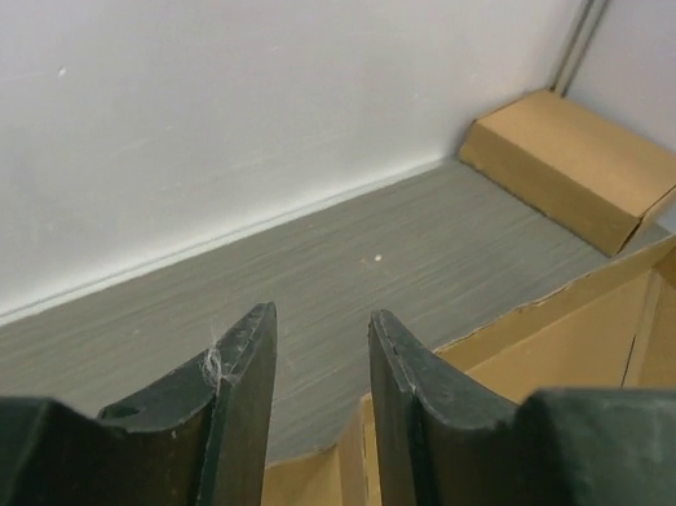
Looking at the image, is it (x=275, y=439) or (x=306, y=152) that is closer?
(x=275, y=439)

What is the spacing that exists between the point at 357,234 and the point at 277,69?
223 millimetres

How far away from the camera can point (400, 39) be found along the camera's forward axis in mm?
589

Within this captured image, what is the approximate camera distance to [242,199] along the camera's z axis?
613 mm

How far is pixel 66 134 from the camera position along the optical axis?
17.44 inches

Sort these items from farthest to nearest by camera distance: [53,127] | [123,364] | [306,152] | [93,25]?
[306,152] > [123,364] > [53,127] > [93,25]

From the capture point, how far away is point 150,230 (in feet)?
1.858

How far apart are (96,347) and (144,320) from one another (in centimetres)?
5.2

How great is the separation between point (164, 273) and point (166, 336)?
0.087 meters

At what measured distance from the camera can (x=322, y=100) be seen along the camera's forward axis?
58.3 cm

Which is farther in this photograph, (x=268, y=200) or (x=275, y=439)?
(x=268, y=200)

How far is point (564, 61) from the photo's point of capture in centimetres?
79.4

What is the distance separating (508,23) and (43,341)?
2.223 feet

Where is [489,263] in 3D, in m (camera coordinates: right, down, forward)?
(0.186, 0.014, 0.628)

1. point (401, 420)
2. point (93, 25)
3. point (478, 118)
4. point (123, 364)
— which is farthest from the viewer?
point (478, 118)

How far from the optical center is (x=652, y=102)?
2.397 ft

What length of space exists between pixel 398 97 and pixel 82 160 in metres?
0.384

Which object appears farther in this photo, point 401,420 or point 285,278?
point 285,278

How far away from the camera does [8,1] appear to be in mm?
357

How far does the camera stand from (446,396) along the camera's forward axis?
3.22 inches

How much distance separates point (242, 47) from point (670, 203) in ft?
2.045

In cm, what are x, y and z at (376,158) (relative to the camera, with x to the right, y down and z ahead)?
(5.3, -13.1, 70.3)

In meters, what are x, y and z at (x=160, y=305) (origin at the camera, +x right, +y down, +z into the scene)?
(-0.189, 0.056, 0.536)
